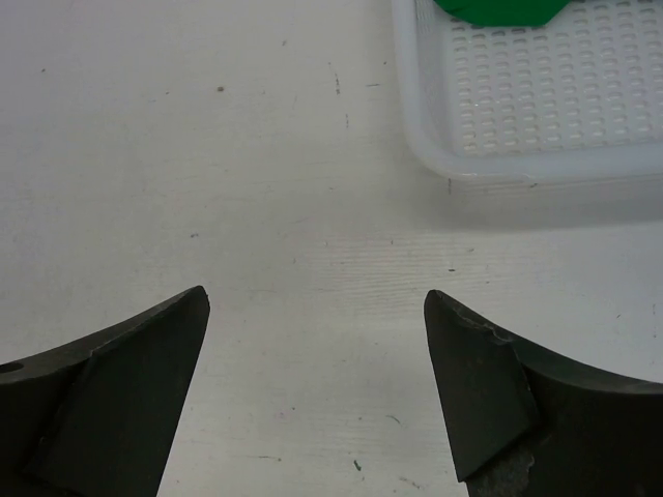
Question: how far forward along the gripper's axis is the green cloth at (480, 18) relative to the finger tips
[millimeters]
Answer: Around 280 mm

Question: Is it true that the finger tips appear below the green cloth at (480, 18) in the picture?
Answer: Yes

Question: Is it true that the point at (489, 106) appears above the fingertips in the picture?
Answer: Yes

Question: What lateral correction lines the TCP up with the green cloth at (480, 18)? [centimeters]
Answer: 12.7 cm right

